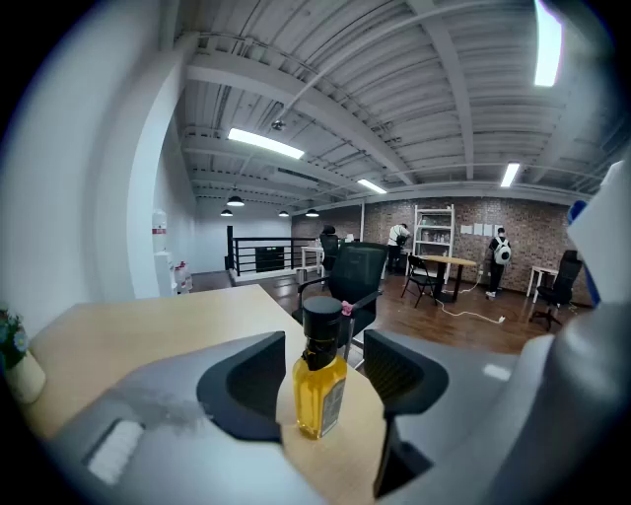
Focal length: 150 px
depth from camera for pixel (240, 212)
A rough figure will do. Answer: 538 cm
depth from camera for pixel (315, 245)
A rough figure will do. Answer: 338 cm
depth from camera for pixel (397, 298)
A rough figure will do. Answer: 251 cm
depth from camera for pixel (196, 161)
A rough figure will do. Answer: 281 cm
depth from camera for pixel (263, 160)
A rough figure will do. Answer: 283 cm
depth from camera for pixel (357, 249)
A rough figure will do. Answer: 127 cm
